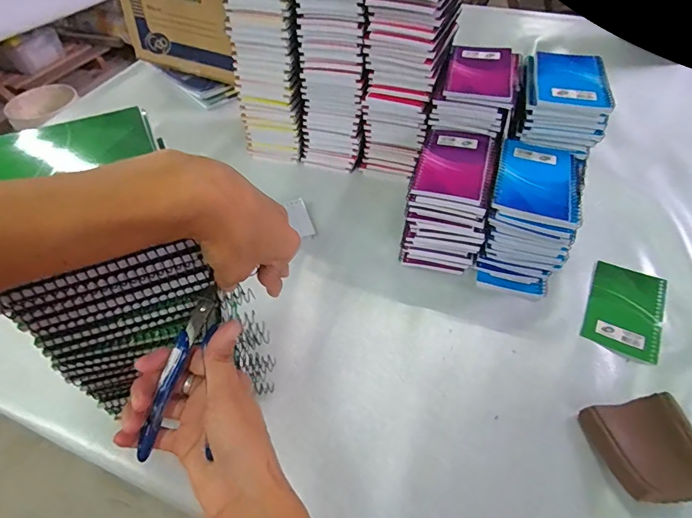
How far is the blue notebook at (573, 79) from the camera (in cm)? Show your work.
Opposite edges: (534, 83), (608, 83)
Real span ≈ 9.5 cm
Span in pixels = 608 − 534 = 74 px
Focal length ≈ 420 px
Depth = focal length × real span / span in pixels = 420 × 9.5 / 74 = 53.9 cm
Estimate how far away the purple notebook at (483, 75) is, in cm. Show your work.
Opposite edges: (446, 76), (513, 76)
Real span ≈ 8.8 cm
Span in pixels = 513 − 446 = 67 px
Depth = focal length × real span / span in pixels = 420 × 8.8 / 67 = 55.2 cm
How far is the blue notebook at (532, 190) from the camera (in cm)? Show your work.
Opposite edges: (496, 175), (581, 194)
Real span ≈ 10.3 cm
Span in pixels = √((581 − 496)² + (194 − 175)²) = 87 px
Depth = focal length × real span / span in pixels = 420 × 10.3 / 87 = 49.7 cm
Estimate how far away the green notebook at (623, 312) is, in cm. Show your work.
Opposite edges: (638, 271), (619, 354)
Real span ≈ 10.1 cm
Span in pixels = √((638 − 619)² + (354 − 271)²) = 85 px
Depth = focal length × real span / span in pixels = 420 × 10.1 / 85 = 49.9 cm
